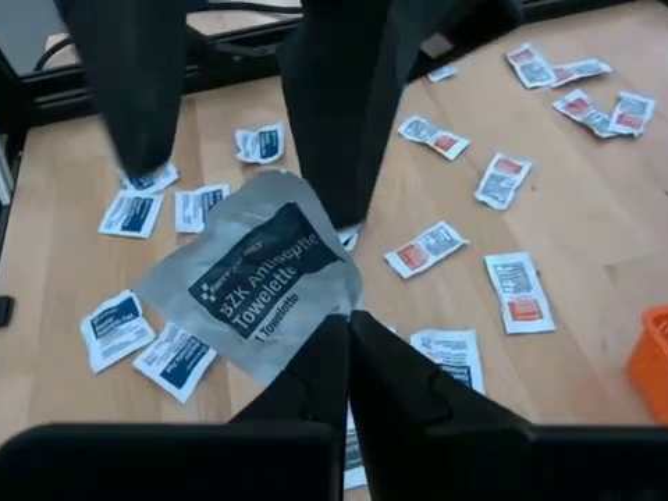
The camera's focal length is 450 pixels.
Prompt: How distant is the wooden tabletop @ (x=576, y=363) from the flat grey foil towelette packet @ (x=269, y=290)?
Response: roughly 0.268 m

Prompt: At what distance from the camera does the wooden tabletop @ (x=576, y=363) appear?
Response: roughly 0.303 m

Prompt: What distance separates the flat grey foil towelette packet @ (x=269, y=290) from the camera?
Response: roughly 0.108 m

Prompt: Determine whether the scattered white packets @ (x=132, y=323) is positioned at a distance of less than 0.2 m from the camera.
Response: no

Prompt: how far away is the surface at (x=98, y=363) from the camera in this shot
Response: roughly 0.308 m

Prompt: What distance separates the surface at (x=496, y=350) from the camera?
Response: roughly 0.309 m

